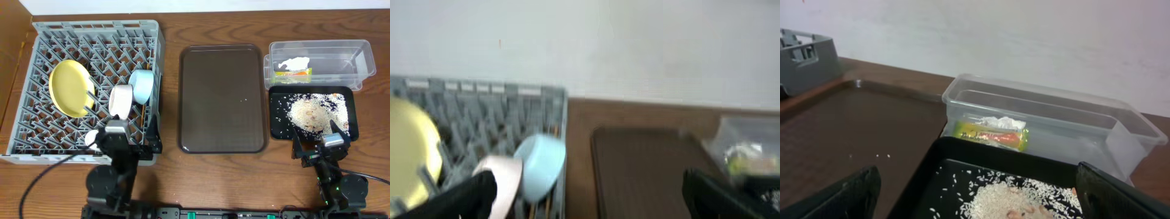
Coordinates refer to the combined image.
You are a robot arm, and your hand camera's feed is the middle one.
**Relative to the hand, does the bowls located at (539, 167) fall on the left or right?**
left

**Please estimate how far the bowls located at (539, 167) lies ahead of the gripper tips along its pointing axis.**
~6.5 in

